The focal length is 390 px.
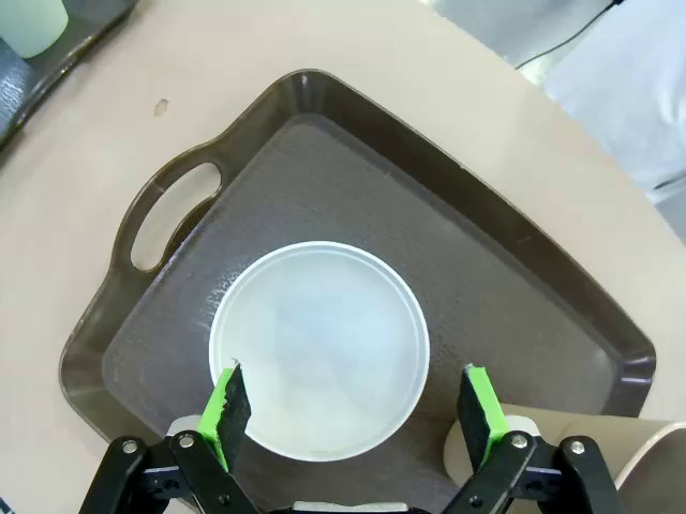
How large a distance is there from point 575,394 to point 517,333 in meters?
0.08

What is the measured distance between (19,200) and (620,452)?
15.87 inches

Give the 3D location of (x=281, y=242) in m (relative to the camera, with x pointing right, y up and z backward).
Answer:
(-0.044, 0.015, -0.251)

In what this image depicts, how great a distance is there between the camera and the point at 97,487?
0.07 meters

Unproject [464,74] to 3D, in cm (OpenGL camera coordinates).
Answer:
(10.2, 16.8, -30.2)

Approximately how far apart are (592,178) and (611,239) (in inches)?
2.32

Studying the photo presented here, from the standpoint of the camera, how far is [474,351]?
0.26 metres

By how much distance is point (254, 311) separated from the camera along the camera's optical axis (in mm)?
210

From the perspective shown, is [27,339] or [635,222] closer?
[27,339]

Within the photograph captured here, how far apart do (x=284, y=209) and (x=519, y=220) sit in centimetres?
16.5

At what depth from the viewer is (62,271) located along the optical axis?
0.23 m

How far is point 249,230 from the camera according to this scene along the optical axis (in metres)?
0.25

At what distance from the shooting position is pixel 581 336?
10.70 inches

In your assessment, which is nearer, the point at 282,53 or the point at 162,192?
the point at 162,192

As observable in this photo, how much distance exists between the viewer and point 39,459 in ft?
0.66

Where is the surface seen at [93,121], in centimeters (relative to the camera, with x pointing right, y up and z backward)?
(-20.4, 11.6, -25.0)

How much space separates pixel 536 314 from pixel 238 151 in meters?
0.24

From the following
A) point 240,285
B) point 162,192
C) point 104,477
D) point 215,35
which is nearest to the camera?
point 104,477

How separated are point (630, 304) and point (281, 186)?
12.52 inches

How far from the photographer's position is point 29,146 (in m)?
0.24

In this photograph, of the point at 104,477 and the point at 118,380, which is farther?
the point at 118,380

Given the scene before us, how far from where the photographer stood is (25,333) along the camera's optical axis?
21.7cm

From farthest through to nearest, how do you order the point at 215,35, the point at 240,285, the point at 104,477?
the point at 215,35
the point at 240,285
the point at 104,477
